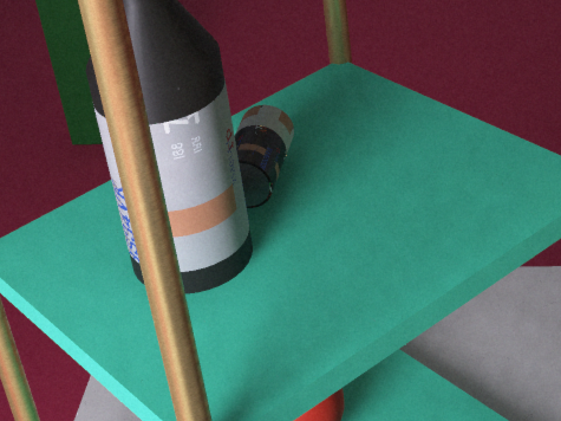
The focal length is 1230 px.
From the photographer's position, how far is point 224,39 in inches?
111.58

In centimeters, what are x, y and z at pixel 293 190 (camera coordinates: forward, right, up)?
(72.0, 0.8, 1.1)

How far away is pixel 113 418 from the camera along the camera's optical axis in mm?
956

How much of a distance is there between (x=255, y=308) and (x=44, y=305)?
117 millimetres

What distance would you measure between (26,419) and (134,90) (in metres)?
0.393

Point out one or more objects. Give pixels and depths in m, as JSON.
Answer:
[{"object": "bottle", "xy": [184, 136], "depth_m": 0.600}, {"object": "battery", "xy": [262, 150], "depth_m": 0.703}]

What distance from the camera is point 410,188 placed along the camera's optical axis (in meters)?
0.707

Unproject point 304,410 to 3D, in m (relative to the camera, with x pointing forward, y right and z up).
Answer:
(0.591, 0.011, -0.096)

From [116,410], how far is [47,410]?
967mm

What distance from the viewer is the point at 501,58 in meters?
2.603

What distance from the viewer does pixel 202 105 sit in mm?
598

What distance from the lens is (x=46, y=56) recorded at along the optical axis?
288.1 centimetres

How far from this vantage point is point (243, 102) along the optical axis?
2.589 meters

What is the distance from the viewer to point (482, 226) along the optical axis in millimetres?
670
